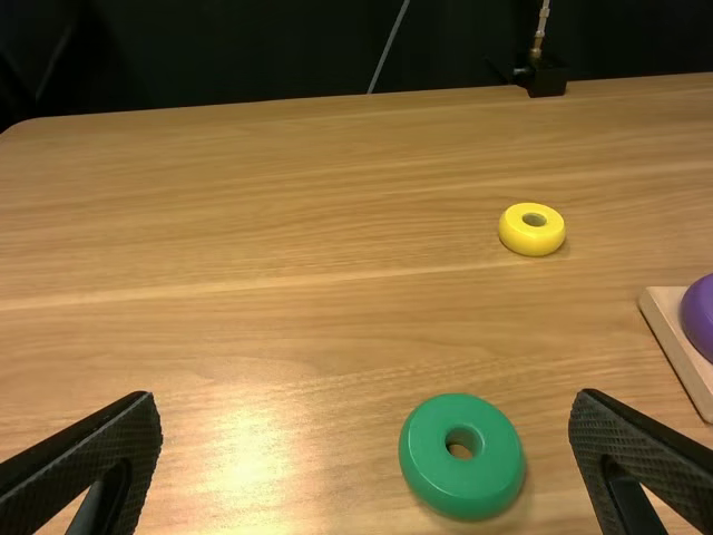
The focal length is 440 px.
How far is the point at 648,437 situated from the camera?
0.07 metres

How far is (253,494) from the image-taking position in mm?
204

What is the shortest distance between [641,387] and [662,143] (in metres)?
0.33

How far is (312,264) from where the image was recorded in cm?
32.6

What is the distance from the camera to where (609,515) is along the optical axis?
0.231 feet

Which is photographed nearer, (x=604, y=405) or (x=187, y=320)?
(x=604, y=405)

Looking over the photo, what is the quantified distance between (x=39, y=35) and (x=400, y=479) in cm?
68.5

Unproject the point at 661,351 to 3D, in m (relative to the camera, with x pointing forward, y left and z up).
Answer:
(0.254, -0.177, -0.051)

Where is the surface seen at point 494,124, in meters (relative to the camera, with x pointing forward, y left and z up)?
(0.497, -0.153, 0.161)

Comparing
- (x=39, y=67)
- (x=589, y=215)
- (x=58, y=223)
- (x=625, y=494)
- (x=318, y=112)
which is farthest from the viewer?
(x=39, y=67)

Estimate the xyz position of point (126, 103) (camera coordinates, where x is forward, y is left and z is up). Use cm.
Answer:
(61.8, 33.5, 23.2)

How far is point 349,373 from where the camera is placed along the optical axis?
252mm

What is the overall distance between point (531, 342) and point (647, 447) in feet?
0.68

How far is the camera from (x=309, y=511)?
19.7 centimetres

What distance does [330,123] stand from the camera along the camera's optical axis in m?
0.52

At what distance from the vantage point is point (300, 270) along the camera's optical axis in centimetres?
32.2

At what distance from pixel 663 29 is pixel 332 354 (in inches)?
29.18

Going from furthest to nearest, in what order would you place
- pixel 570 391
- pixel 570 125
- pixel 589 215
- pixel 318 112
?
pixel 318 112 → pixel 570 125 → pixel 589 215 → pixel 570 391

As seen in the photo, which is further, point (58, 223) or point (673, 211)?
point (58, 223)

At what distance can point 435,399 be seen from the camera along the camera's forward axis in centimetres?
21.7

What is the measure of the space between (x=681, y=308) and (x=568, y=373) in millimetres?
73

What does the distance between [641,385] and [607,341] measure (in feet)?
0.10

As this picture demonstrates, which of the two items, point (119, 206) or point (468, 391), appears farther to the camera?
point (119, 206)
